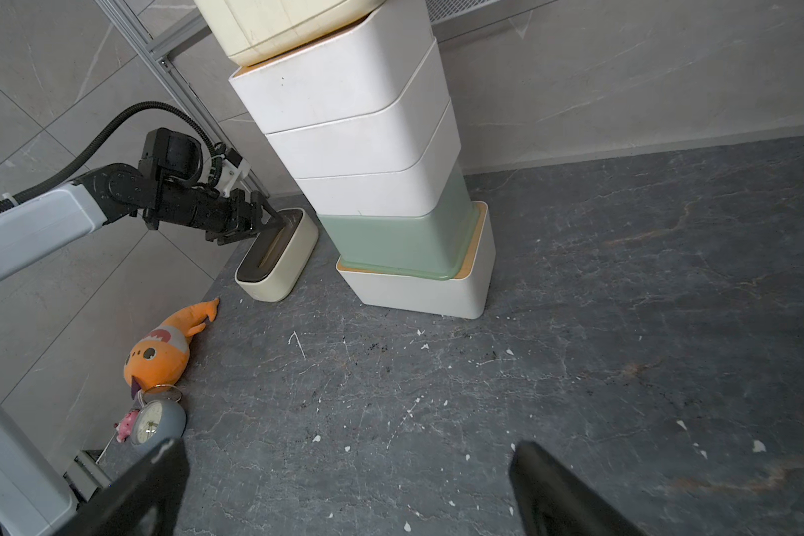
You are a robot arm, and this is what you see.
[request] Could you estimate how far the grey alarm clock is from the camera?
[reply] Looks like 57.2cm.
[request] check: width of the orange plush toy < 4cm?
[reply] No
[request] What's the length of the vector from the orange plush toy at (166, 348) to the grey alarm clock at (156, 422)?
[reply] That's roughly 12.9cm.
[request] Say the depth of the dark brown lid.
[reply] Its depth is about 66.8cm.
